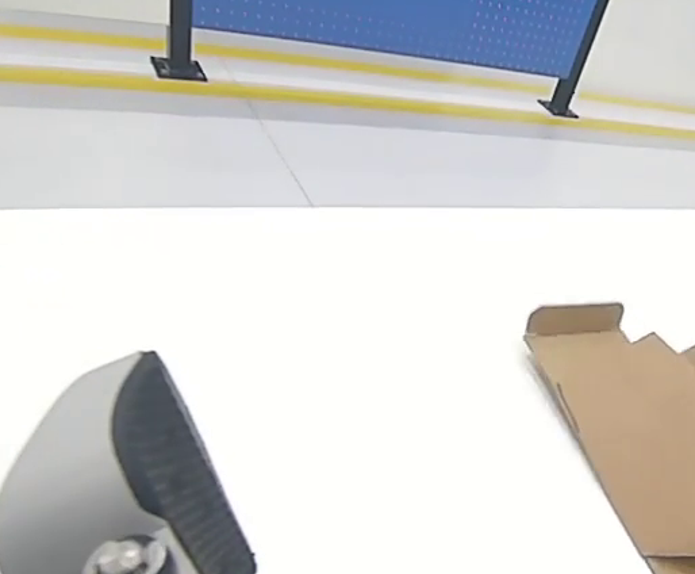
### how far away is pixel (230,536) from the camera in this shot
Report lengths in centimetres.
Roughly 10.4 cm.

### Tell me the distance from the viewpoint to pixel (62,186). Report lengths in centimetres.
I'd estimate 158.3 cm.

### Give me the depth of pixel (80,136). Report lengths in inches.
Its depth is about 69.8 in.

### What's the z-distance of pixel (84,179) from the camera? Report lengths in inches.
Roughly 64.1 in from the viewpoint.

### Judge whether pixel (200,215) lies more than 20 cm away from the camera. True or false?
True.

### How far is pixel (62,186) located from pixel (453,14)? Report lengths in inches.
Straight line: 54.3 in.

